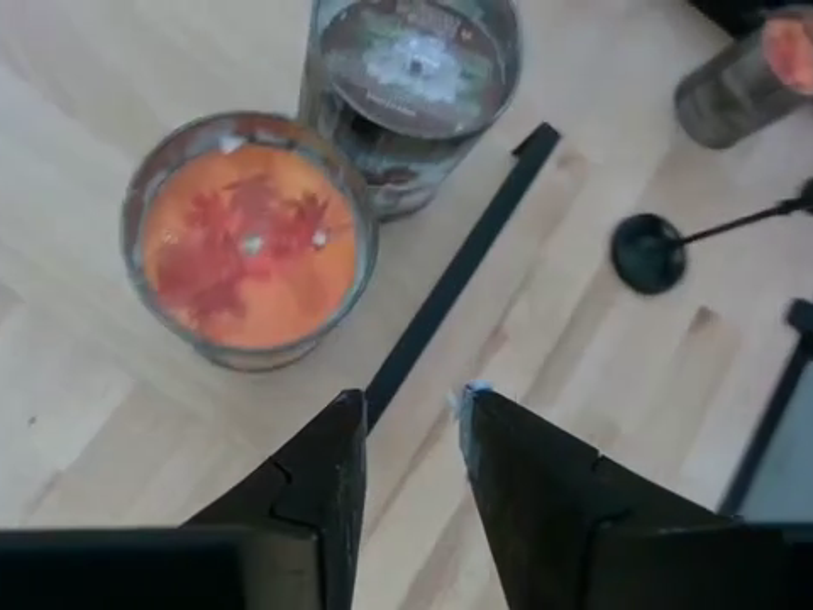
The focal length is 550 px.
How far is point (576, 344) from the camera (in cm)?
43.4
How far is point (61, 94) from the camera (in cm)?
24.6
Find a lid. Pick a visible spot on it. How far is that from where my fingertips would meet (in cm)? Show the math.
Where the fingertips would meet: at (409, 406), depth ~ 11.0 cm
Lid: at (249, 227), depth ~ 18.3 cm
Forward = object depth - fingertip depth = 18.3 - 11.0 = 7.3 cm
Right of the fingertips ~ -4.6 cm
Down from the fingertips ~ -4.7 cm
Straight-line distance = sqrt(forward**2 + right**2 + down**2) = sqrt(7.3**2 + (-4.6)**2 + (-4.7)**2) = 9.8 cm
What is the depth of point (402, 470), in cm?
39.3
